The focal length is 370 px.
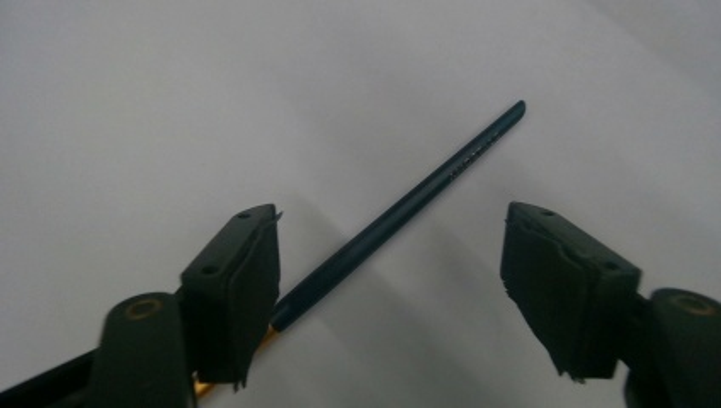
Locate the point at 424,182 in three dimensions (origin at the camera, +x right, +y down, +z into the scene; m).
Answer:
(0.022, -0.007, 0.127)

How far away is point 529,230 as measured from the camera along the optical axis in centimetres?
8.4

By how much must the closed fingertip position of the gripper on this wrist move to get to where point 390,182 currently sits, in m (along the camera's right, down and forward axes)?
(0.002, -0.014, 0.015)

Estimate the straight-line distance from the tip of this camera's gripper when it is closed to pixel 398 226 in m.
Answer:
0.01

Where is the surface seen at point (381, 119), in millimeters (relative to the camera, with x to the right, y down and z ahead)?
(8, -30, 132)

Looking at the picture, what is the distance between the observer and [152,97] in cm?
13.4

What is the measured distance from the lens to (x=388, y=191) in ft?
0.42

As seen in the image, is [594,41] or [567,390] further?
[594,41]

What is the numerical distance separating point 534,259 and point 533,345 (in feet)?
0.17

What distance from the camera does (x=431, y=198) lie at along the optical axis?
12.6 cm

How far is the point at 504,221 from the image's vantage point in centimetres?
12.5

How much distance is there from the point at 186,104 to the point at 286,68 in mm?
38

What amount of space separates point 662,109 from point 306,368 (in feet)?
0.50

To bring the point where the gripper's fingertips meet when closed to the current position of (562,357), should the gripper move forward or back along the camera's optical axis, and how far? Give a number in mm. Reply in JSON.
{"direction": "back", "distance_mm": 40}

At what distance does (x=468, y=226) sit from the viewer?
0.12 meters

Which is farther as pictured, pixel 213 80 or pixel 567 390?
pixel 213 80

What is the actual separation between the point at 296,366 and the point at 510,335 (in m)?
0.07

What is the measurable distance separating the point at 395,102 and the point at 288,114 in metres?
0.04

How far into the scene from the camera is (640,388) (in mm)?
60

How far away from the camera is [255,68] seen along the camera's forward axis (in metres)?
0.14

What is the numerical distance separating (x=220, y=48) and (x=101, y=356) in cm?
11.7

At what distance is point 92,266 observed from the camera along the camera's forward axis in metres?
0.12

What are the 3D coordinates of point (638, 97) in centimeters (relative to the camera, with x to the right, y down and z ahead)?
(10.1, -3.8, 13.3)

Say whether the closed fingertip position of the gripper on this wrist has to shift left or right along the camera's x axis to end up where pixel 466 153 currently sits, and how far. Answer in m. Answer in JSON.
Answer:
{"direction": "right", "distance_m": 0.028}
